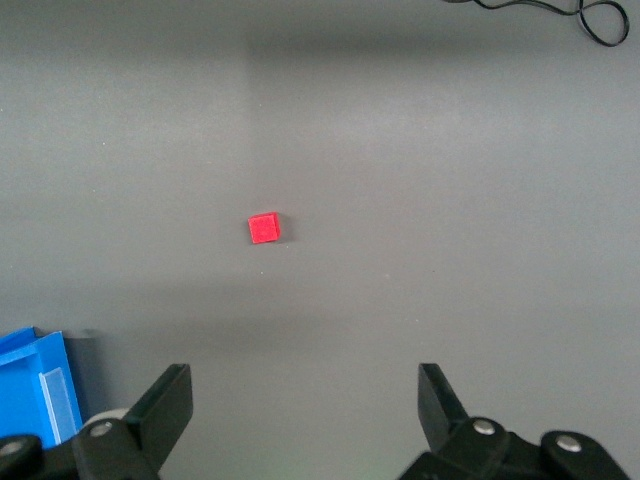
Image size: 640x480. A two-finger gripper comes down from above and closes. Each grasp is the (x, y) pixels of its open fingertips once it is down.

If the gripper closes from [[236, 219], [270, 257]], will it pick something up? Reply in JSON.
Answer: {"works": false, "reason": "slips"}

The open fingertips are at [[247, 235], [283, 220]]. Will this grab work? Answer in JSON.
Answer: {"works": true}

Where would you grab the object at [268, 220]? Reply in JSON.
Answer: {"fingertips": [[245, 232], [286, 224]]}

